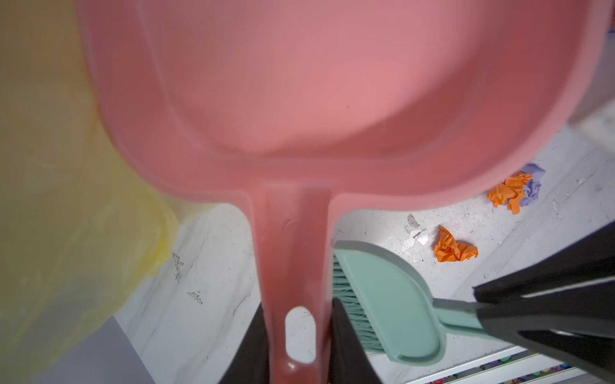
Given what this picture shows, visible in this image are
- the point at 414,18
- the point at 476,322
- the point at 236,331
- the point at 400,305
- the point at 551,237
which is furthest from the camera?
the point at 236,331

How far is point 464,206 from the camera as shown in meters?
0.256

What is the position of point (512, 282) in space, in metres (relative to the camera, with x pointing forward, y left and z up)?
(0.115, -0.113, -0.046)

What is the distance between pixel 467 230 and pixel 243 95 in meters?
0.292

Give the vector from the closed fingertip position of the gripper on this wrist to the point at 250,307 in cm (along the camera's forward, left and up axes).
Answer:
(23.6, 7.7, -11.6)

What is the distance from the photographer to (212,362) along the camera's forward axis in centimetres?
36.0

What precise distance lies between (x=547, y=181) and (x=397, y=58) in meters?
0.294

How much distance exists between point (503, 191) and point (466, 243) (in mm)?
71

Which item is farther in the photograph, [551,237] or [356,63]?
[551,237]

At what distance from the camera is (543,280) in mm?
107

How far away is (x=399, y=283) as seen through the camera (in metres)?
0.143

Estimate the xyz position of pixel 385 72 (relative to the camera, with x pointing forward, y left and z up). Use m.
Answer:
(0.071, -0.028, 0.036)

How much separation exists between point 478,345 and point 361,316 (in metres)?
0.220

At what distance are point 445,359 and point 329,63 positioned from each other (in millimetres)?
371

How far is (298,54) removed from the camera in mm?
78

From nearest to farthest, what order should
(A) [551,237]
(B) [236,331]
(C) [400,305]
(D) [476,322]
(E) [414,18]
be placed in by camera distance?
(E) [414,18], (D) [476,322], (C) [400,305], (A) [551,237], (B) [236,331]

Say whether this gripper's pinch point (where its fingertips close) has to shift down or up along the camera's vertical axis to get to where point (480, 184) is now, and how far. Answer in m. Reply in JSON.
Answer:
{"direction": "up", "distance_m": 0.052}

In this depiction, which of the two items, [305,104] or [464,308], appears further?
[464,308]

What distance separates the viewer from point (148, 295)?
1.199ft

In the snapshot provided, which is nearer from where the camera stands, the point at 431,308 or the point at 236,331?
the point at 431,308

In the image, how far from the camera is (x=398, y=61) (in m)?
0.069

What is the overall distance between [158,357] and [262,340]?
46.6cm

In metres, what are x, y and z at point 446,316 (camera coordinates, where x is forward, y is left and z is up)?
(0.135, -0.091, -0.074)

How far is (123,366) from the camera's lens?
1.286 feet

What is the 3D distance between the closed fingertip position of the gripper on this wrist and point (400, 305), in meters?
0.096

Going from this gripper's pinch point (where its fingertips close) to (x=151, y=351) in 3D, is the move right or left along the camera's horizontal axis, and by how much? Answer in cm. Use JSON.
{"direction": "left", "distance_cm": 26.6}

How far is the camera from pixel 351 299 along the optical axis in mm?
170
